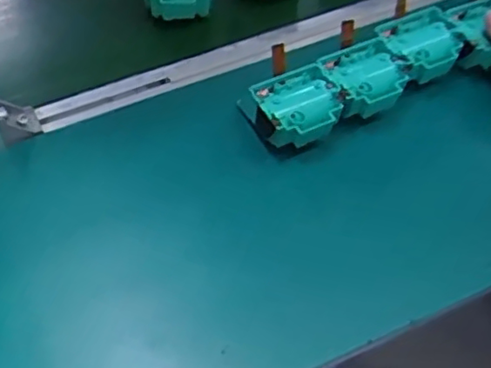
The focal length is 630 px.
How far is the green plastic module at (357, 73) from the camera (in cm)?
57.3
